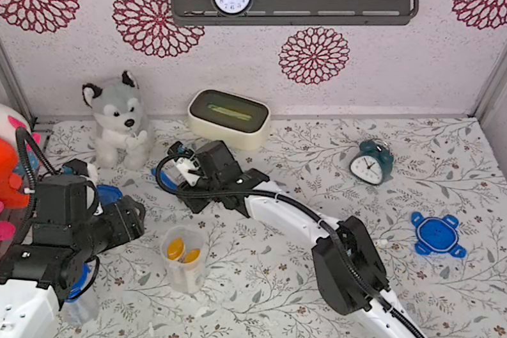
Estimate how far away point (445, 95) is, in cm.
124.8
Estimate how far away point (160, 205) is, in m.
1.065
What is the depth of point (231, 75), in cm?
119.5
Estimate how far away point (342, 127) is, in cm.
122.8
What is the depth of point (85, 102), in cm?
100.5
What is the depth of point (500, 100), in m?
1.200
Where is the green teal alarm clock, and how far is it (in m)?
(373, 162), 1.068 m
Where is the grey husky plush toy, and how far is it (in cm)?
(124, 136), 105.8 cm
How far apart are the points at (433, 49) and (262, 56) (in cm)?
40.9
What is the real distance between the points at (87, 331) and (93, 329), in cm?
1.2
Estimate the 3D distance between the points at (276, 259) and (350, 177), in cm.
28.3
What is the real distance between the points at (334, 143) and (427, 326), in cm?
47.9
